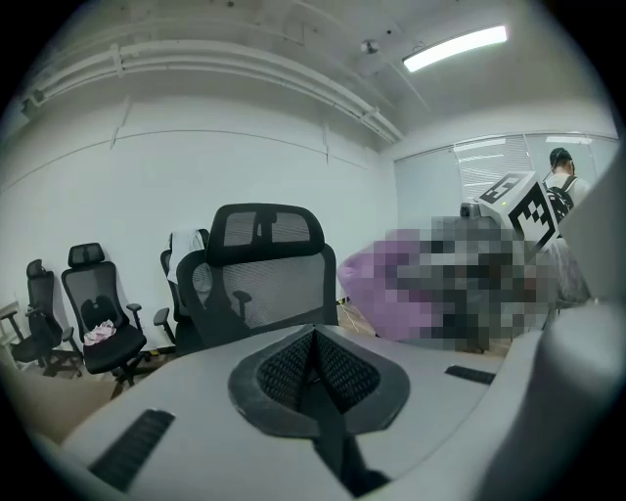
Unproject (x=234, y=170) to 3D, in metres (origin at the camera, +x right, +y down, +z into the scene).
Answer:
(-0.737, -0.781, 1.193)

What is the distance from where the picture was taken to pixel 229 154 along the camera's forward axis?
1147 millimetres

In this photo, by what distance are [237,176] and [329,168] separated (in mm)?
1168

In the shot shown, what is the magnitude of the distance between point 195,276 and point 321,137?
218.7cm

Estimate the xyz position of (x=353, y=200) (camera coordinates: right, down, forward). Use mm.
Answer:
(604, -785, 2060)

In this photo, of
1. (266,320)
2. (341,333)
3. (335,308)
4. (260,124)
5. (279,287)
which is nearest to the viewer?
(341,333)

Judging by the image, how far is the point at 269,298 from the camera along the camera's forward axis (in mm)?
429

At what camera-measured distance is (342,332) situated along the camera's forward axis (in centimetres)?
9.6

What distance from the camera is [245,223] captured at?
0.391 meters

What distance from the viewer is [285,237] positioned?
45.5cm

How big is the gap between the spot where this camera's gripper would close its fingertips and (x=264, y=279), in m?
0.362

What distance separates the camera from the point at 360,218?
215.3 centimetres

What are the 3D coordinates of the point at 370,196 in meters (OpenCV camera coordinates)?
(0.961, -0.956, 2.281)

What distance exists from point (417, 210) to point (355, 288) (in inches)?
102.65

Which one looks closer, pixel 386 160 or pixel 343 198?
pixel 343 198

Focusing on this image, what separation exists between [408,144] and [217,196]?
2872 millimetres

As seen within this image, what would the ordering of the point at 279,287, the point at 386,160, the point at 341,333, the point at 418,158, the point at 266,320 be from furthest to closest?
1. the point at 386,160
2. the point at 418,158
3. the point at 279,287
4. the point at 266,320
5. the point at 341,333

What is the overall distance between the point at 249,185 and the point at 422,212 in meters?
2.430

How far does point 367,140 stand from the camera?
2.243 meters

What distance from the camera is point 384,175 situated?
240.7 cm

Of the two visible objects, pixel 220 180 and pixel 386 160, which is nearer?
pixel 220 180

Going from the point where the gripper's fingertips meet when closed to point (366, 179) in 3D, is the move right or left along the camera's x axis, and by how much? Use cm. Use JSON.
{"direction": "right", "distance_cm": 88.3}

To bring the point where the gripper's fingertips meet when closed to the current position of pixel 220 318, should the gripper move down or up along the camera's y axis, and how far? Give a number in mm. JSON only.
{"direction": "down", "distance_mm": 122}

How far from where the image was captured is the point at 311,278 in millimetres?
517

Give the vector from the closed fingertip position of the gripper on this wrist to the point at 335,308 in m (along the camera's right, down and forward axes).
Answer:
(0.081, 0.158, 0.429)

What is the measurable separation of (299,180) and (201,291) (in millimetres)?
1566
